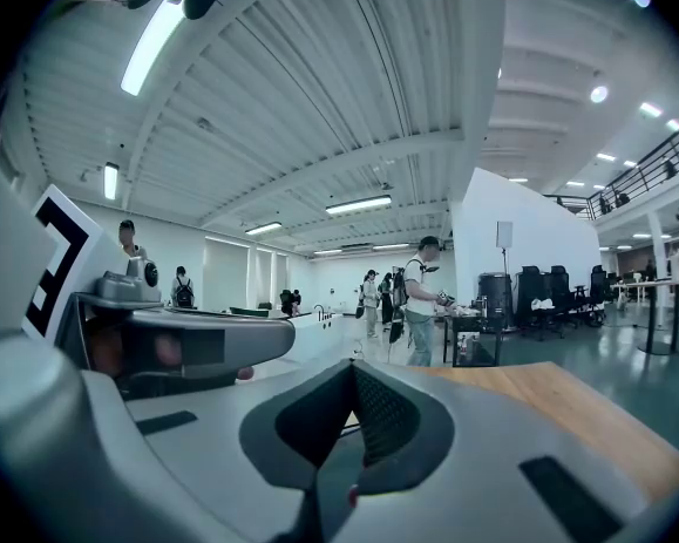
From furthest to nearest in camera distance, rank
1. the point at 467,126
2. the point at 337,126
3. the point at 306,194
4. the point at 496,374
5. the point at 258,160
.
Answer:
the point at 306,194 → the point at 258,160 → the point at 337,126 → the point at 467,126 → the point at 496,374

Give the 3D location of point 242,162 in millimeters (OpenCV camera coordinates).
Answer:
(-1485, -1636, 2277)

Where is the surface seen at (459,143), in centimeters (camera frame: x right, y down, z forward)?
(137.3, -152.1, 154.9)

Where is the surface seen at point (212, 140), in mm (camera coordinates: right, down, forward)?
(-1672, -1699, 1742)

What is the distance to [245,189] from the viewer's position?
301.5 centimetres

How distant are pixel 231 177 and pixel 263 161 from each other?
0.77 m

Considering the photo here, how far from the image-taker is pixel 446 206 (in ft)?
10.96

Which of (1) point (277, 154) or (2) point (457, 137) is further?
(1) point (277, 154)

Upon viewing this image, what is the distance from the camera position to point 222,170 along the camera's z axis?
94.04 inches

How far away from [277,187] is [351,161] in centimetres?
130.6

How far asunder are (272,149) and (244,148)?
0.39m

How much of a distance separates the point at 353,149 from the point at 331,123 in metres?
0.51

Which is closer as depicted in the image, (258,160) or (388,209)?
(258,160)

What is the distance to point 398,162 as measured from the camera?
232.6 cm

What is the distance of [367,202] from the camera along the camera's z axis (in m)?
2.94

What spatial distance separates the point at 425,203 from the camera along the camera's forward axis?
3.53m

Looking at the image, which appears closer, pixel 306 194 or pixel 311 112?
pixel 311 112

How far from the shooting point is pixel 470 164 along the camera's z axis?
1775 mm

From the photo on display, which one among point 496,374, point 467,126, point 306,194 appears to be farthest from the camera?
point 306,194

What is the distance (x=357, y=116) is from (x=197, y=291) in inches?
208.86

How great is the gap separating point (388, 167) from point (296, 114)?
5.052 feet

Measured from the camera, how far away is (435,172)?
96.75 inches

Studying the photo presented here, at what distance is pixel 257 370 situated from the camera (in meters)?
2.35
